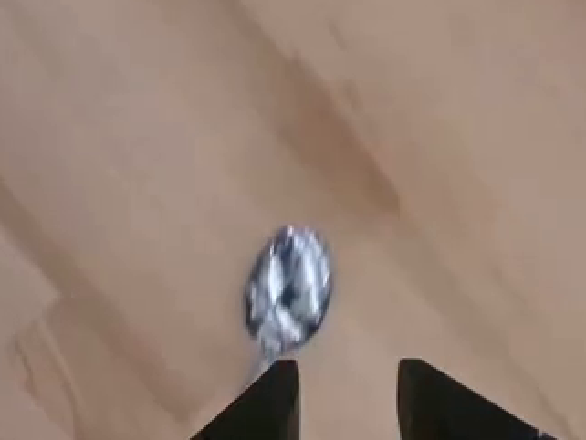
- How far must the end effector move forward until its tips are level with the silver spoon? Answer in centimeters. Leave out the unit.
= 13.8
- What's the lateral misalignment of the silver spoon relative to the jaws? Answer in centimeters. Leave out the unit. Count right as positive.
= -1.4
